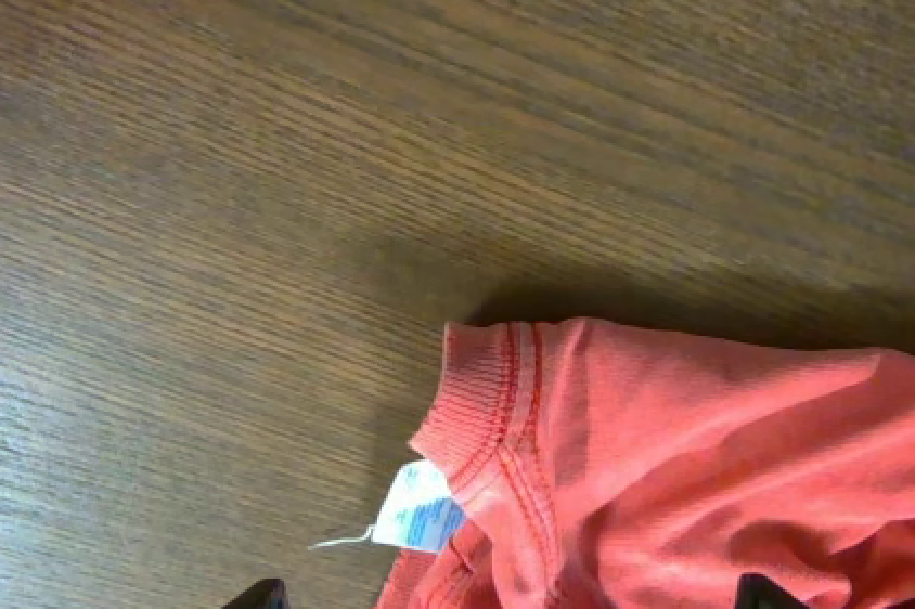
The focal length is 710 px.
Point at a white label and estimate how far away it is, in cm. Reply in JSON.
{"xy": [421, 514], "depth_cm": 19.6}
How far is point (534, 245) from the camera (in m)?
0.185
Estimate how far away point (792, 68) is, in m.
0.179
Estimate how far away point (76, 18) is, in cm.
16.2
